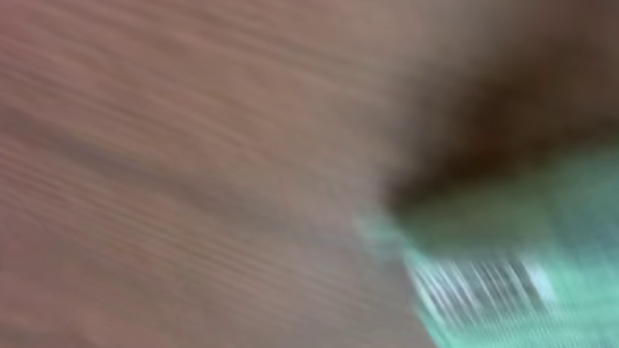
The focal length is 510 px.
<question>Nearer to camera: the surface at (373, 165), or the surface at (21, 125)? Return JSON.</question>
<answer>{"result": "surface at (373, 165)"}</answer>
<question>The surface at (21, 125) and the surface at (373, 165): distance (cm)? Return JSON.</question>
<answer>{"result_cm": 11.1}</answer>
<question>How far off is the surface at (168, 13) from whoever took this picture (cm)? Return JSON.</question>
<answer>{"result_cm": 13.3}</answer>
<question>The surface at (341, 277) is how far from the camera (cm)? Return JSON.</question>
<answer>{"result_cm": 14.8}</answer>
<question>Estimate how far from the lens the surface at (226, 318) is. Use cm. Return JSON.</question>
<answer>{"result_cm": 17.3}</answer>
